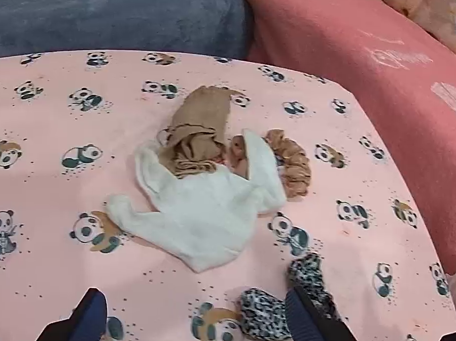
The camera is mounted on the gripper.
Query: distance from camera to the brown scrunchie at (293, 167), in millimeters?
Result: 247 millimeters
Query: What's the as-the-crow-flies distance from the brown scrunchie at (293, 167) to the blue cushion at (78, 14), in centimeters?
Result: 41.7 centimeters
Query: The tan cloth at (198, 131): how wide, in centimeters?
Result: 4.3 centimeters
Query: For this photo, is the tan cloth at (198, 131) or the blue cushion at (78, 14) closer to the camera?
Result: the tan cloth
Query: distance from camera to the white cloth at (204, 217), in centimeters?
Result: 20.5 centimeters
